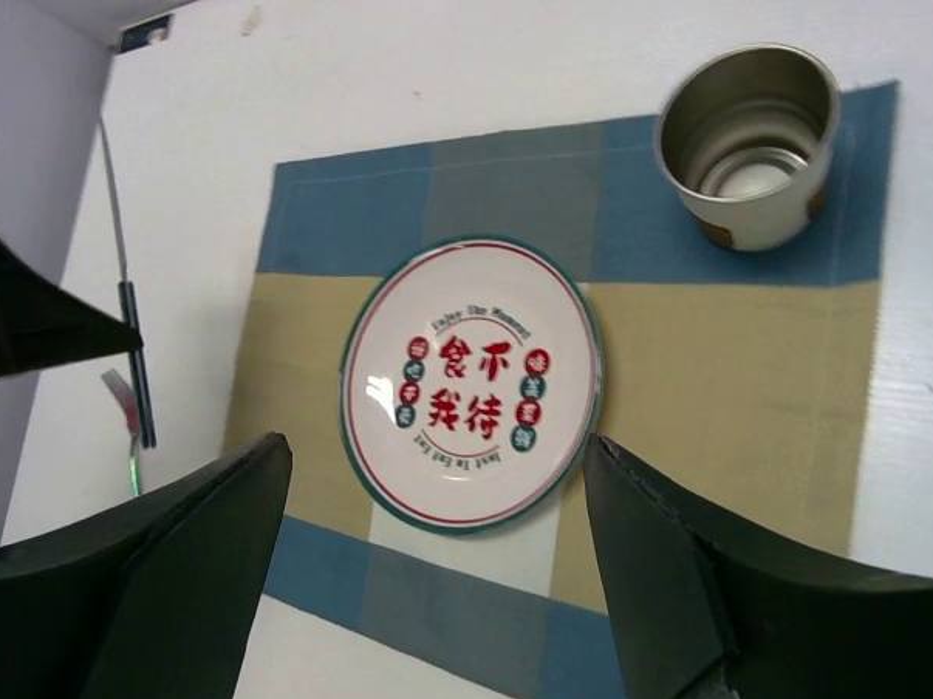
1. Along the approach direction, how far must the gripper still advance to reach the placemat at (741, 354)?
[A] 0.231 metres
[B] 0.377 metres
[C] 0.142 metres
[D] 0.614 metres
C
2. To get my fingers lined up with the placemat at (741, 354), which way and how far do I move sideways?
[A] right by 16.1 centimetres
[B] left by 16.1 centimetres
A
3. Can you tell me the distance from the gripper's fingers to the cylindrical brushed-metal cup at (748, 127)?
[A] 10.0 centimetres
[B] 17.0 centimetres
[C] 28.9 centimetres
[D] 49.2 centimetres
C
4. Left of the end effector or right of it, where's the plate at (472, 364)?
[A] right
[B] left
A
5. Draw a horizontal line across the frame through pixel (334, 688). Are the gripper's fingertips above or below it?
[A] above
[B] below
A
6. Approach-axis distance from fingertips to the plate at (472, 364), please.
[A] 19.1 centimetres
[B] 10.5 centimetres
A
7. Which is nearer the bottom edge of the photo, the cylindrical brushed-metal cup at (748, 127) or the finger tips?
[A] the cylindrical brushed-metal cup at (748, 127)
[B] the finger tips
B
